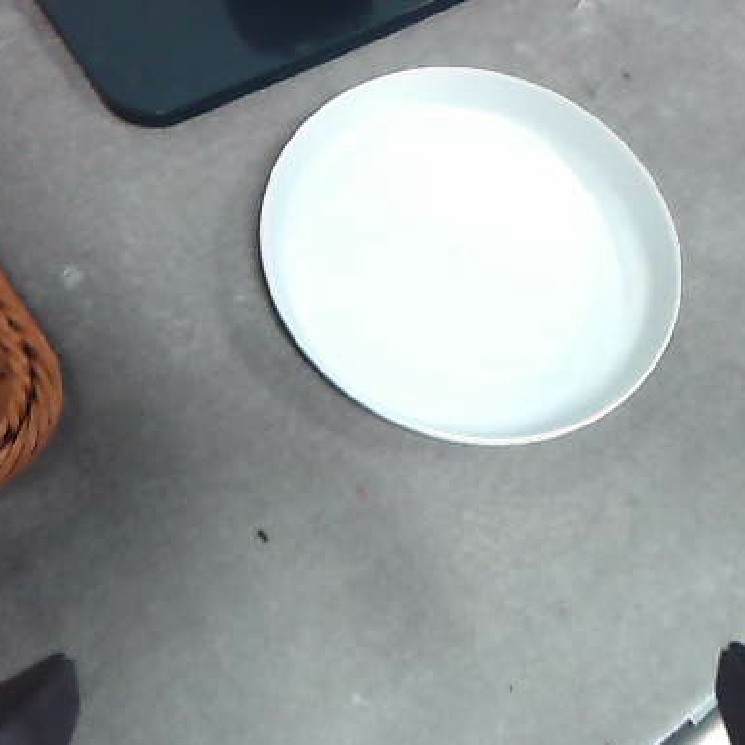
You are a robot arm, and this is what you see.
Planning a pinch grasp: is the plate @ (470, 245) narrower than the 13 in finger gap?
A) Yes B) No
A)
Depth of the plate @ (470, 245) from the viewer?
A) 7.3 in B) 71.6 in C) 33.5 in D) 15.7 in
D)
